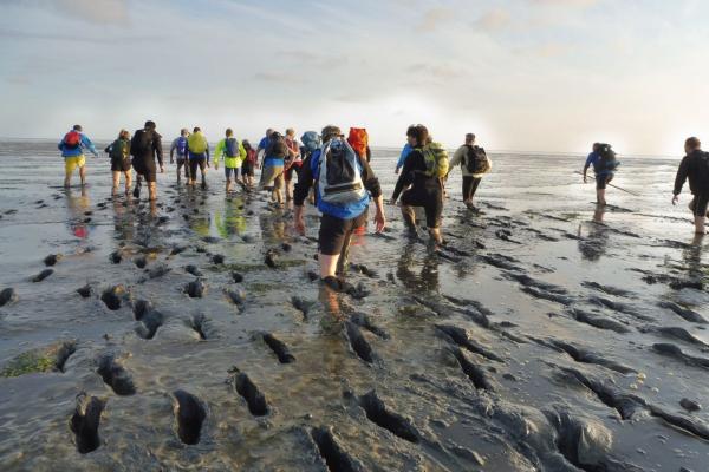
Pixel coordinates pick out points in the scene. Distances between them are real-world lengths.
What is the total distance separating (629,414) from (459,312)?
252 cm

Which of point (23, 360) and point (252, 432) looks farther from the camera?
point (23, 360)

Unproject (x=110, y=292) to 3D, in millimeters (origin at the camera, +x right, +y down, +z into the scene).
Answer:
(-3251, 748, 6422)

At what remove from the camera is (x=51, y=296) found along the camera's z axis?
6.29 metres

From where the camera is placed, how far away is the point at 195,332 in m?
5.21

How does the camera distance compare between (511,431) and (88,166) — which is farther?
(88,166)

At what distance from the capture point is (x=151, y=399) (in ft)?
12.2

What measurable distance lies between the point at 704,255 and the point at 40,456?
11747 millimetres

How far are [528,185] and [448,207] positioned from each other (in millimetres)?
14514

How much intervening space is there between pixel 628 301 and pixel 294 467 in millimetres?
5669

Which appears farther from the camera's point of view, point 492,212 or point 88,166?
point 88,166

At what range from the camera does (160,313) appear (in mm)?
5680

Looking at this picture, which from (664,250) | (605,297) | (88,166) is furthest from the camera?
(88,166)

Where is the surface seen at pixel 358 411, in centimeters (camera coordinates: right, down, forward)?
(3, 133, 366)

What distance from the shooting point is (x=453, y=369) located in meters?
4.44

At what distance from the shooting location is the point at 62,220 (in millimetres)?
12727

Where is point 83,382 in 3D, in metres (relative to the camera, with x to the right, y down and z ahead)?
(-2.24, 1.21, 3.97)

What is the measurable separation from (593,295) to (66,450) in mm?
6598

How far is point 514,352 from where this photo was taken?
4.88 metres

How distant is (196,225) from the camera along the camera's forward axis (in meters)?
12.1

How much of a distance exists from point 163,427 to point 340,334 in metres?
2.21

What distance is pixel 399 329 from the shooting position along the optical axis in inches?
213

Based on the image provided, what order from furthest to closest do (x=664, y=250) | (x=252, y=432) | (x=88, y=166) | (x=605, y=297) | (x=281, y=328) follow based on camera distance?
(x=88, y=166), (x=664, y=250), (x=605, y=297), (x=281, y=328), (x=252, y=432)
